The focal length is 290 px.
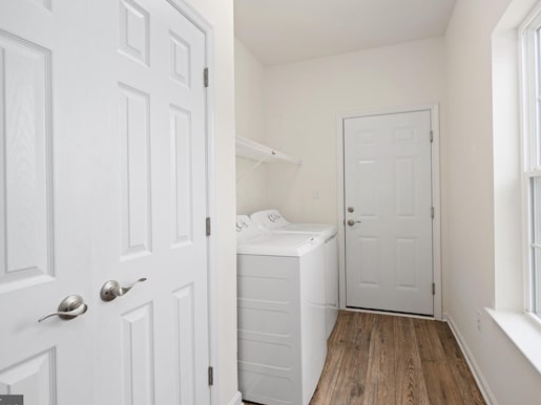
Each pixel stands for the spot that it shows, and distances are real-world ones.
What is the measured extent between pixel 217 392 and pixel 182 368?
0.35m

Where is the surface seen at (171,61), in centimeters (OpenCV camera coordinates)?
(-41, -59, 123)

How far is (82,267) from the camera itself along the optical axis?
0.89 m

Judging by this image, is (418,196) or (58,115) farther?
(418,196)

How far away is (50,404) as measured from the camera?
2.70 ft

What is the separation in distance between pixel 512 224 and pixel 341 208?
63.8 inches

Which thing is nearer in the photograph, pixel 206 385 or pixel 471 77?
pixel 206 385

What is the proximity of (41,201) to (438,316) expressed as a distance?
311cm

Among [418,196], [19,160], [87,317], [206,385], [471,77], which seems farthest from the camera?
[418,196]

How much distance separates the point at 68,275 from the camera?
0.85 meters

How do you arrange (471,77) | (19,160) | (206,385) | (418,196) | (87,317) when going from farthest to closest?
(418,196)
(471,77)
(206,385)
(87,317)
(19,160)

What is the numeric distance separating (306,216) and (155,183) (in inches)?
86.9

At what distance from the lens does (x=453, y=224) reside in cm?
247

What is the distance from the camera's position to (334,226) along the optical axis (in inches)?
118

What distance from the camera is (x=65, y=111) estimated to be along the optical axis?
84 centimetres

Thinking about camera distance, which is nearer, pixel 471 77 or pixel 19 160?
pixel 19 160

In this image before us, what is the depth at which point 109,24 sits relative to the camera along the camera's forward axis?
96 cm

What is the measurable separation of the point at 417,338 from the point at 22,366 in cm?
257

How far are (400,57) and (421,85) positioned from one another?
0.35m

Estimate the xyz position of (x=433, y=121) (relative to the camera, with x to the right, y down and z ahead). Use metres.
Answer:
(1.57, -0.78, 2.70)

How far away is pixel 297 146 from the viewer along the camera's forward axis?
3.21 m

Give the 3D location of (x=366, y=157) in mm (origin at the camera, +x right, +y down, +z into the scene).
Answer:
(992, -463, 2941)

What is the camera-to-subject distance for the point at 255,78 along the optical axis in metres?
3.13
